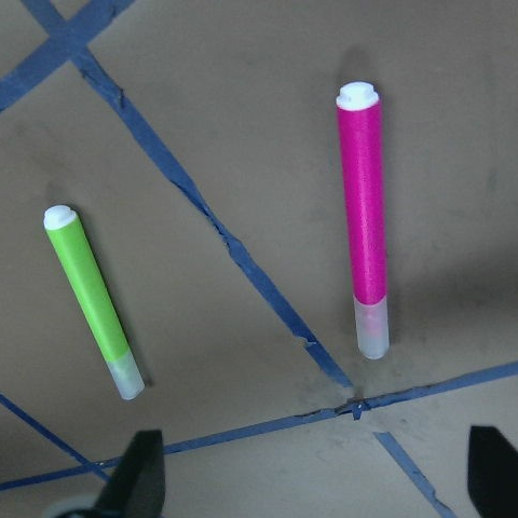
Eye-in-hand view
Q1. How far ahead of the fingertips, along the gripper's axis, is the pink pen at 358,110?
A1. Approx. 2.5 centimeters.

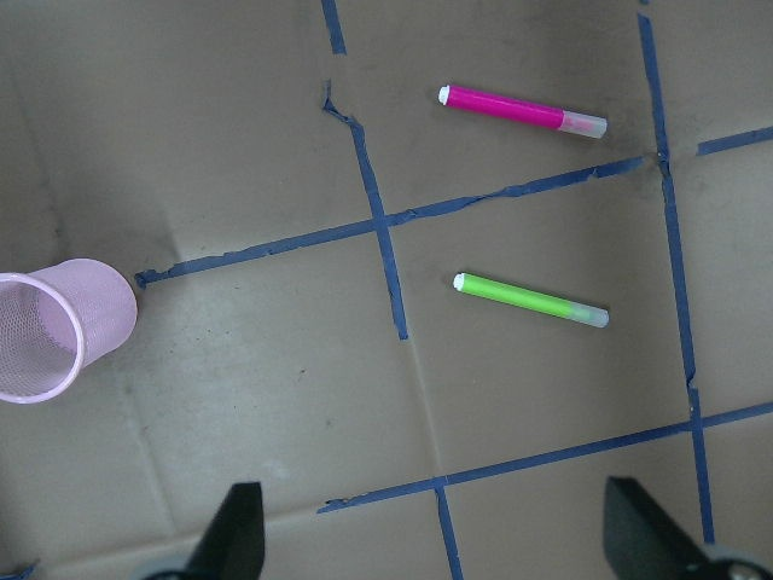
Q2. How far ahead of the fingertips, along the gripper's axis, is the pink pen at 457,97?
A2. Approx. 28.9 centimeters.

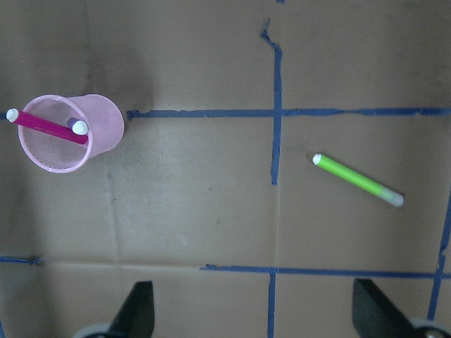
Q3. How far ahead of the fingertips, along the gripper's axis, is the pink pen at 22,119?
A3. Approx. 20.4 centimeters.

